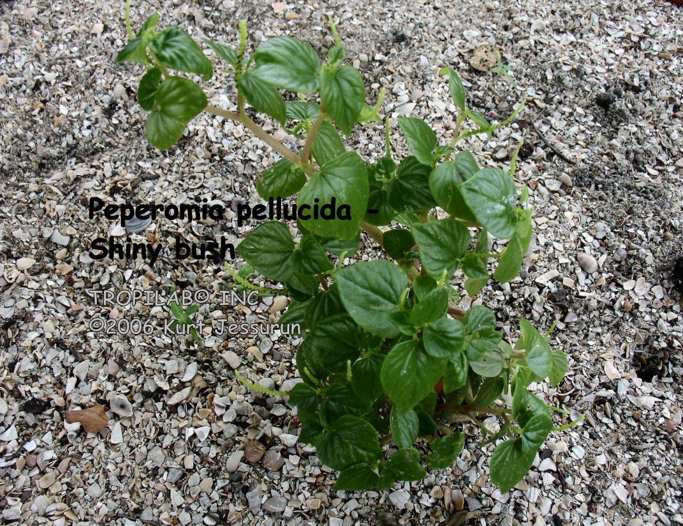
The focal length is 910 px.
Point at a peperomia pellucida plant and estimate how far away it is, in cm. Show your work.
Pixel: (383, 301)
Edges: (154, 14), (513, 485)
Size in pixels = sqrt((513 - 154)^2 + (485 - 14)^2) = 592 px
Actual size: about 23.0 cm
Distance from the camera = focal length * actual size / size in pixels = 910 * 23.0 / 592 = 35.4 cm
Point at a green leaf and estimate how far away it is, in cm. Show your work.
Pixel: (338, 191)
Edges: (322, 235), (353, 151)
Size in pixels = sqrt((353 - 322)^2 + (235 - 151)^2) = 90 px
Actual size: about 3.2 cm
Distance from the camera = focal length * actual size / size in pixels = 910 * 3.2 / 90 = 32.4 cm
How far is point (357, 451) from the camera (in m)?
0.363
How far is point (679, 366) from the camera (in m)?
0.480
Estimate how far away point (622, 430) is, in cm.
45.7
